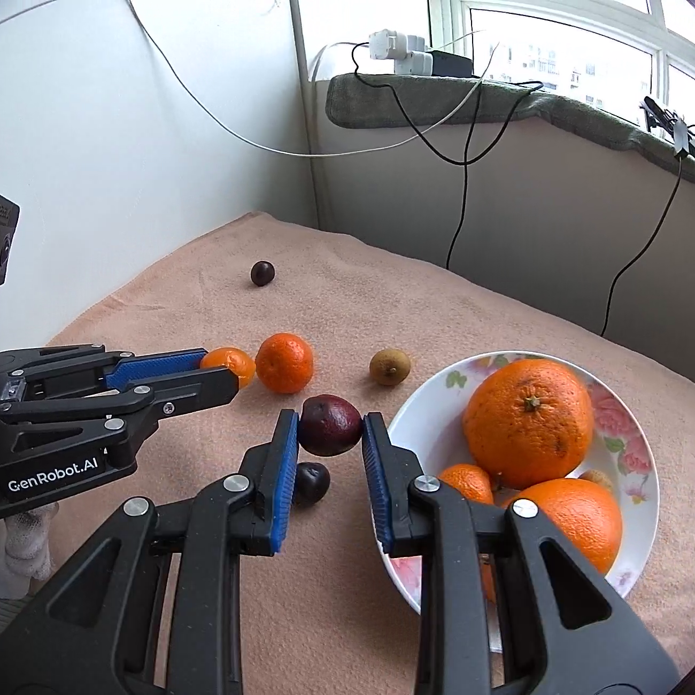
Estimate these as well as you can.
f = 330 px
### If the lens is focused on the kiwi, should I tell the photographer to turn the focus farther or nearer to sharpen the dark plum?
Nearer.

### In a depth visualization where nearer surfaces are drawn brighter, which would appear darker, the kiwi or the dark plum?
The kiwi.

